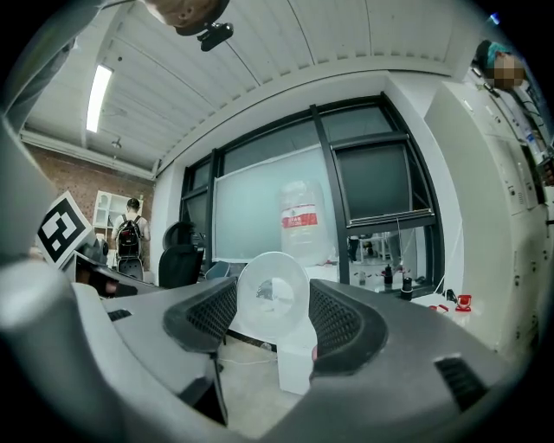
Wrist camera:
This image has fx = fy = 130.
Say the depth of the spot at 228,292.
Close to 8.3 cm.

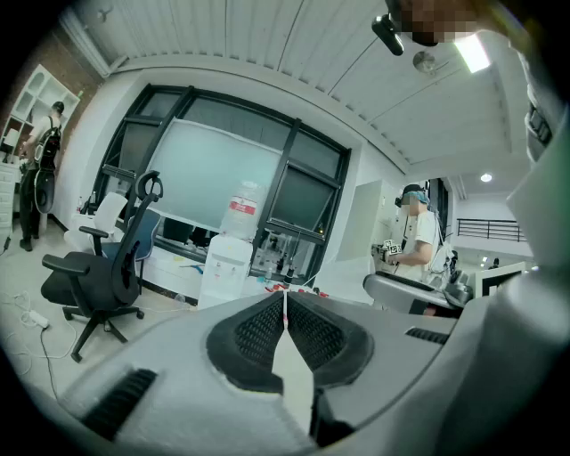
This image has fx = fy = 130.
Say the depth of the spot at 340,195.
Close to 181.9 cm.

